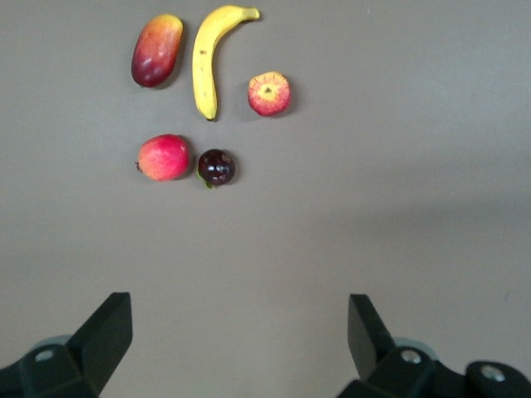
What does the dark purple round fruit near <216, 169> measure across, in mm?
60 millimetres

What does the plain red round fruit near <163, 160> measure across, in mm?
78 millimetres

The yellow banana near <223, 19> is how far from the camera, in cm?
58.2 centimetres

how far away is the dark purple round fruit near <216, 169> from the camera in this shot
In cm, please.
58.4 centimetres

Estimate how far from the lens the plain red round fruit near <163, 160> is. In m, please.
0.576 metres

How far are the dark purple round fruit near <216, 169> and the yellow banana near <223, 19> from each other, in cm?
23.7 centimetres

